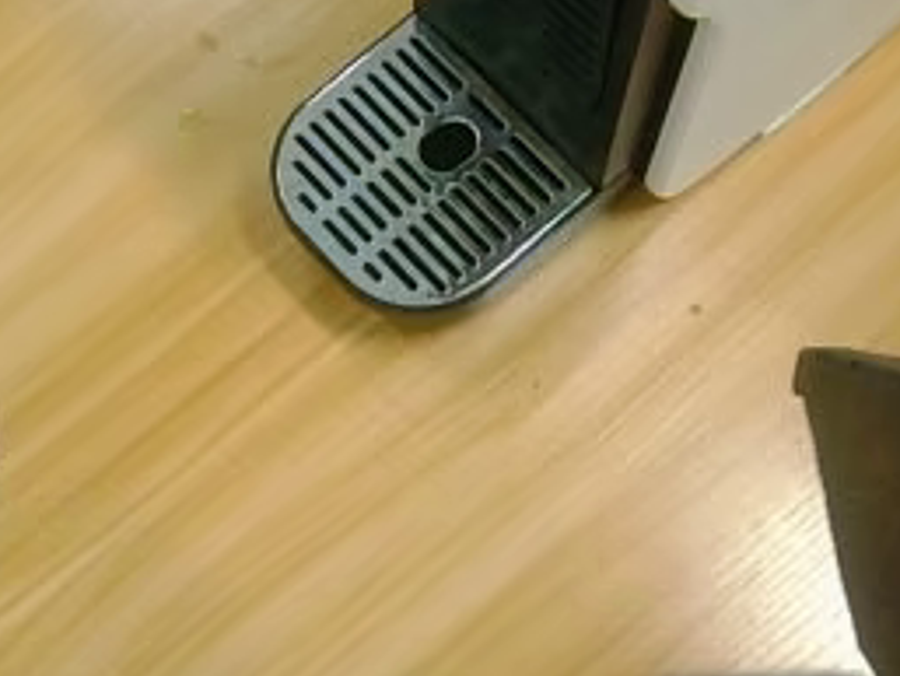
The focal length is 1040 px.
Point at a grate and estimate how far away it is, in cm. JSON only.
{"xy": [418, 187], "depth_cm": 31.6}
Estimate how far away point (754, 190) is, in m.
0.34
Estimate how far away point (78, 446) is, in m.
0.33
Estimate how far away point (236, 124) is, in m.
0.35
